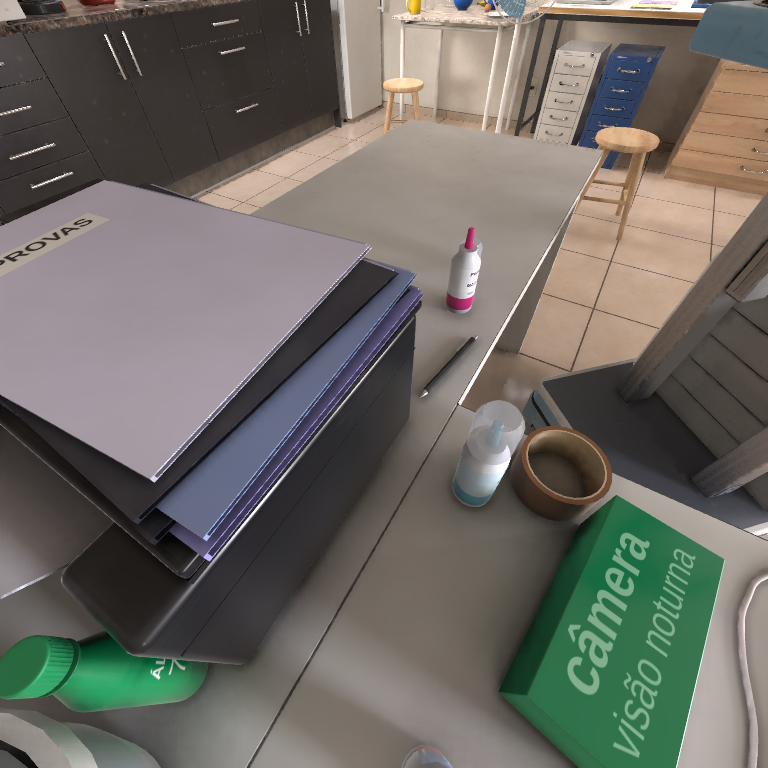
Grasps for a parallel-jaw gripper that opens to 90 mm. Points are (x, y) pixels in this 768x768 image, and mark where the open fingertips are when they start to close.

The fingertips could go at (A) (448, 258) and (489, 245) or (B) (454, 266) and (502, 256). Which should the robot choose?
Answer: A

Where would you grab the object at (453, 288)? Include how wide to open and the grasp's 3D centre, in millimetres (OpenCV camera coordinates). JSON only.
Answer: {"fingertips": [[451, 253], [485, 252]], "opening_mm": 44, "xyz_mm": [110, -171, 472]}

